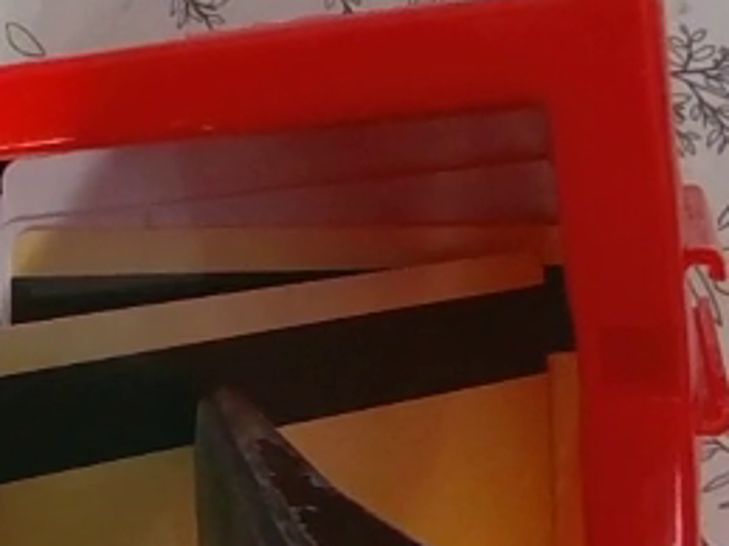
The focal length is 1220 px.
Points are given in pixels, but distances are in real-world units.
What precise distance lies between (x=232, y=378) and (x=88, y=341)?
0.017 meters

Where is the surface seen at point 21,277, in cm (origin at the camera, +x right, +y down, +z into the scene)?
(-4.2, 0.1, 14.4)

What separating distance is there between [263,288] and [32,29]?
0.090 m

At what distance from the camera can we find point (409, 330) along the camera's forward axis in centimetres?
14.6

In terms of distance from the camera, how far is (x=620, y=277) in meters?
0.125

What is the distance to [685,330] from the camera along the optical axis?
127 millimetres

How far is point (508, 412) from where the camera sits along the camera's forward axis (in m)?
0.150

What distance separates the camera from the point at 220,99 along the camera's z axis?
0.125m

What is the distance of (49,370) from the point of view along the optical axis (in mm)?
135

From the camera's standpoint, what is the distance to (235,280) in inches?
5.71

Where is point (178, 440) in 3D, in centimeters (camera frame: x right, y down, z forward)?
(-2.2, 1.9, 14.0)

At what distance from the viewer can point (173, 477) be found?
0.141 meters

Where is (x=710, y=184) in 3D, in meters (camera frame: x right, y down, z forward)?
(0.048, -0.013, 0.192)

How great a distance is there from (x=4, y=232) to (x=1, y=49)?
0.074m

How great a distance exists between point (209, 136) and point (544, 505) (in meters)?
0.061

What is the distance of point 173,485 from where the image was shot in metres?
0.141
